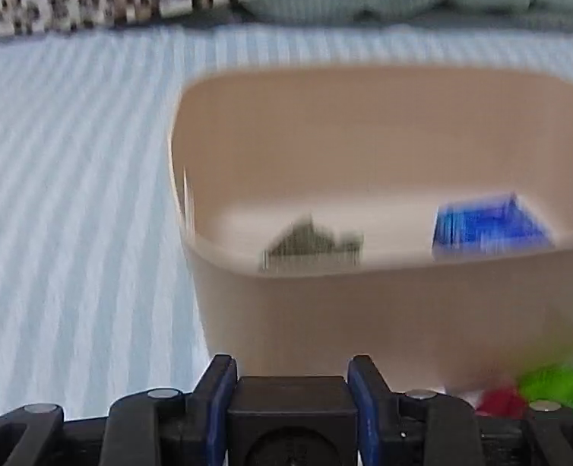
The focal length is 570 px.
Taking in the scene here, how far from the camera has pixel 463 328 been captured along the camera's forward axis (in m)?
0.250

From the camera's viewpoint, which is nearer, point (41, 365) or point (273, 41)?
point (41, 365)

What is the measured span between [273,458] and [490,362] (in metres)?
0.203

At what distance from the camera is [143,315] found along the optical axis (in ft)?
1.111

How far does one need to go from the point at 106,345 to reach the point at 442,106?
0.937 feet

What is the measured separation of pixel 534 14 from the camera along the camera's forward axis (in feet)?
2.617

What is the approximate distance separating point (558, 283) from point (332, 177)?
210mm

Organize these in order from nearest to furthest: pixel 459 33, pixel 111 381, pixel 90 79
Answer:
1. pixel 111 381
2. pixel 90 79
3. pixel 459 33

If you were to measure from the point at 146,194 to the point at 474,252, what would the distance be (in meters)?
0.285

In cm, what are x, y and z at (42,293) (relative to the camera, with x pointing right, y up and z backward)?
(-16.0, -4.0, -34.6)

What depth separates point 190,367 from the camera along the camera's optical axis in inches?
12.26

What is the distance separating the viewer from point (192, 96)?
1.123ft

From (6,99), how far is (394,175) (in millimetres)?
425

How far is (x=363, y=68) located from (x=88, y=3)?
460 mm

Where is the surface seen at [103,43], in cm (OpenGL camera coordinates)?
(-23.1, 23.9, -66.5)

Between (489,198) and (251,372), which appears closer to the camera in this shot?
(251,372)

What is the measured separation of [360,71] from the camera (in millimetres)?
379

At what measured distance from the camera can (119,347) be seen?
32.0cm

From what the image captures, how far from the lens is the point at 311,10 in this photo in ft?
2.376

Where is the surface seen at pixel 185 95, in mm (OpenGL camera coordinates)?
(-61, 83, -334)

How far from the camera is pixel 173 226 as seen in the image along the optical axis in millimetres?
403

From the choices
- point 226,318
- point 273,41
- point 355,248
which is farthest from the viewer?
point 273,41

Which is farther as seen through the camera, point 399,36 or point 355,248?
point 399,36
